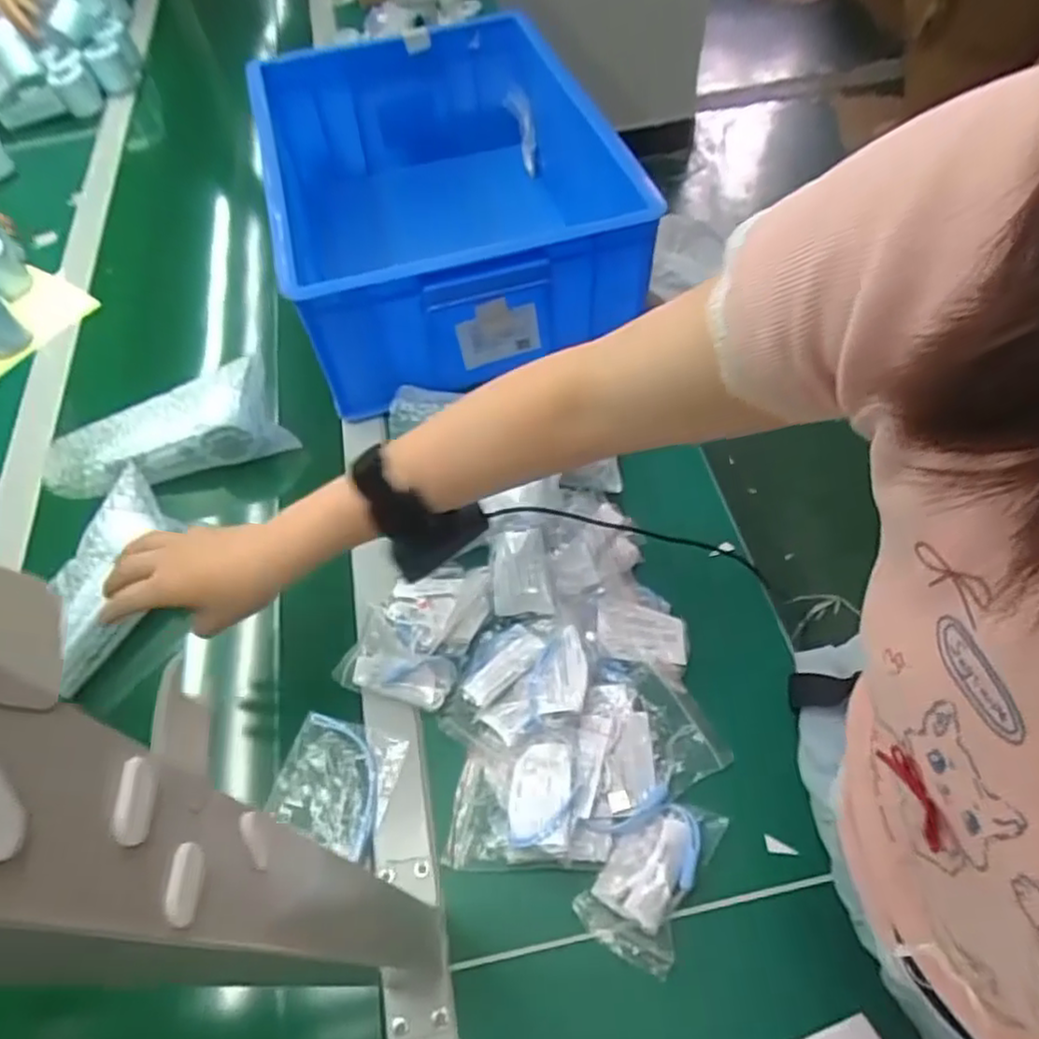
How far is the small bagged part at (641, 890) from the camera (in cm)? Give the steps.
Edge pixels: (684, 805), (623, 960)
Actual size ~ 11.1 cm
Size in the image = sqrt((684 - 623)**2 + (960 - 805)**2) = 167 px
Focal length ~ 690 px
Distance from the camera = focal length * actual size / size in the image = 690 * 11.1 / 167 = 45.9 cm
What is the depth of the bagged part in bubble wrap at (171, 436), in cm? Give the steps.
Edge pixels: (42, 484), (275, 419)
Actual size ~ 23.2 cm
Size in the image = sqrt((275 - 42)**2 + (484 - 419)**2) = 242 px
Distance from the camera = focal length * actual size / size in the image = 690 * 23.2 / 242 = 66.1 cm
